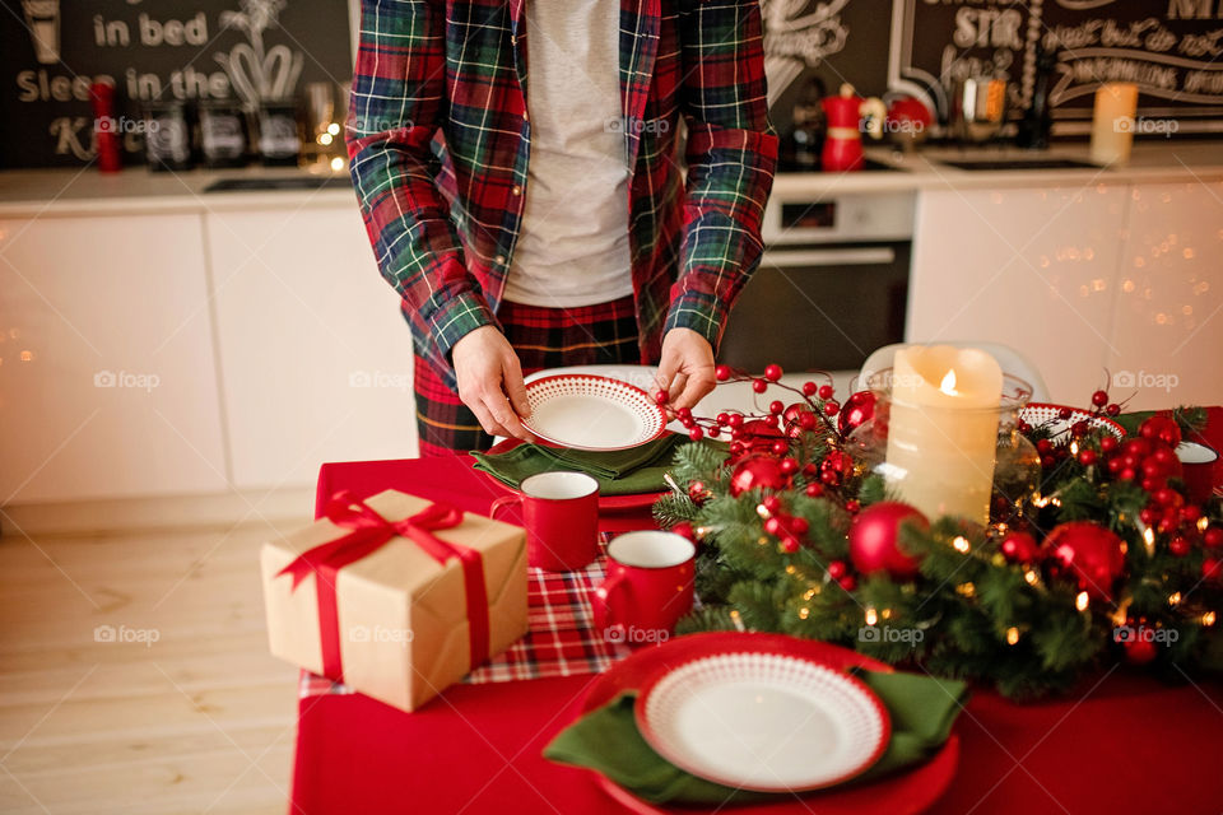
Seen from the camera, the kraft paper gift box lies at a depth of 1.34 metres.
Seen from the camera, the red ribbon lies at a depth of 1.42 metres.
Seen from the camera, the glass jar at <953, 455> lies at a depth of 1.43 metres.
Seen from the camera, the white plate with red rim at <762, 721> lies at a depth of 1.31 metres.
